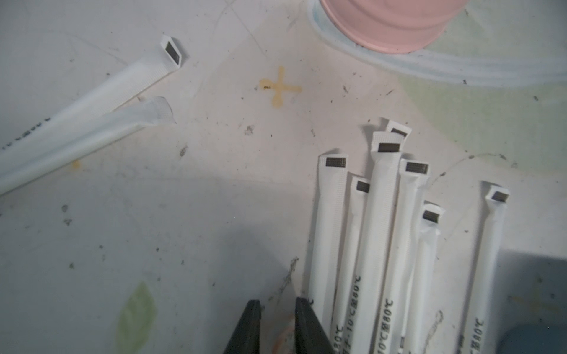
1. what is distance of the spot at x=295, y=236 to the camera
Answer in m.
0.103 m
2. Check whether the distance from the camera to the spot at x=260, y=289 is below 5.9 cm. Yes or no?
no
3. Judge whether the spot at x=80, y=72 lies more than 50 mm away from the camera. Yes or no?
yes
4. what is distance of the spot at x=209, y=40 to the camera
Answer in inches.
4.5 in
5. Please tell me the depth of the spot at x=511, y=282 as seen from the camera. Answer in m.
0.112 m
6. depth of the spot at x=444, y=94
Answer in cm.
12.3 cm
